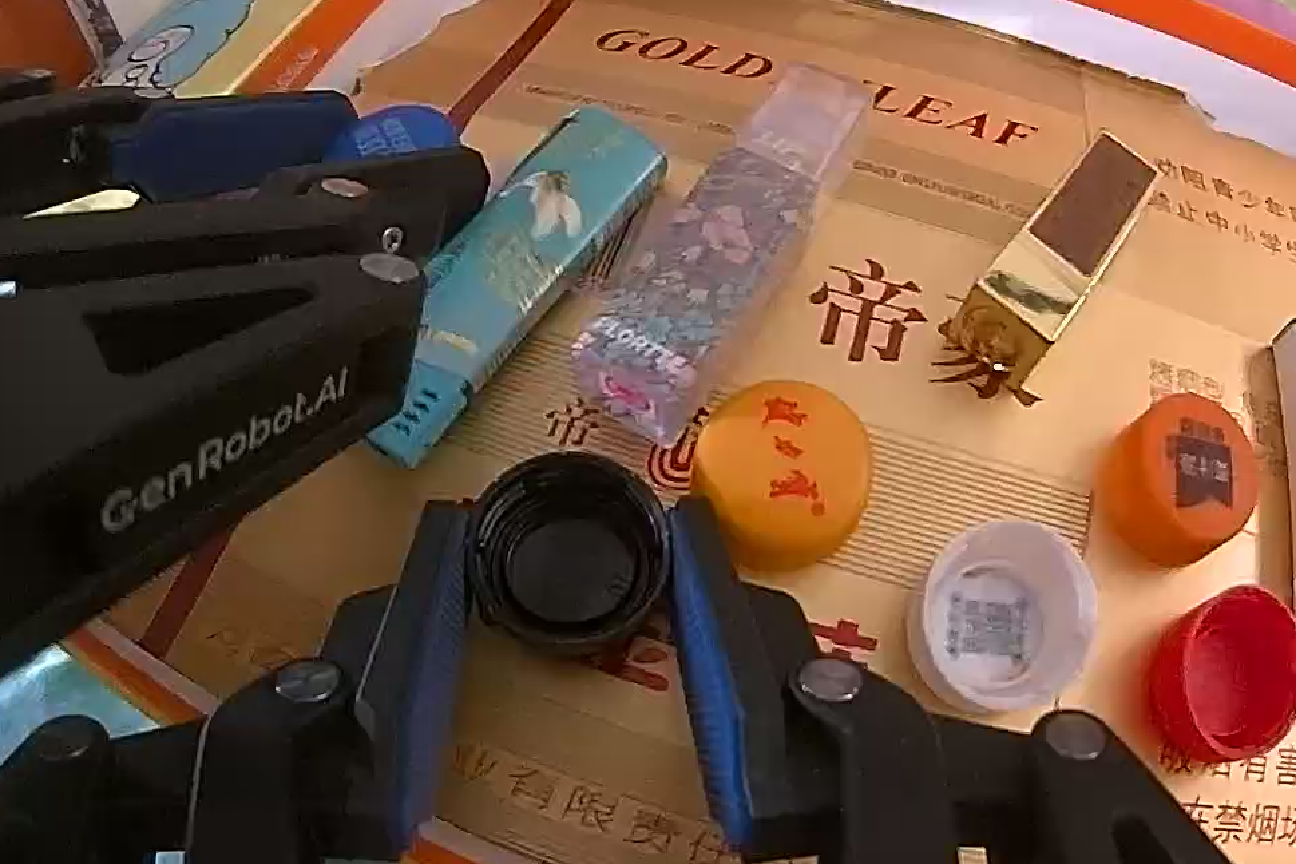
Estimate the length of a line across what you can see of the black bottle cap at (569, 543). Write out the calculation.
True size ~ 3.1 cm
Opposite edges: (569, 452), (569, 658)
Apparent size = 658 - 452 = 206 px
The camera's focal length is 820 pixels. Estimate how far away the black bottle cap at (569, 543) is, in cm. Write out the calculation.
Distance from the camera = focal length * true size / apparent size = 820 * 3.1 / 206 = 12.3 cm
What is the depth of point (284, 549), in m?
0.135
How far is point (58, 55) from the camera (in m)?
0.232
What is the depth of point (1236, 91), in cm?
16.8
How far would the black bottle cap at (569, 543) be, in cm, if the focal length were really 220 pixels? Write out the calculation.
Distance from the camera = focal length * true size / apparent size = 220 * 3.1 / 206 = 3.3 cm
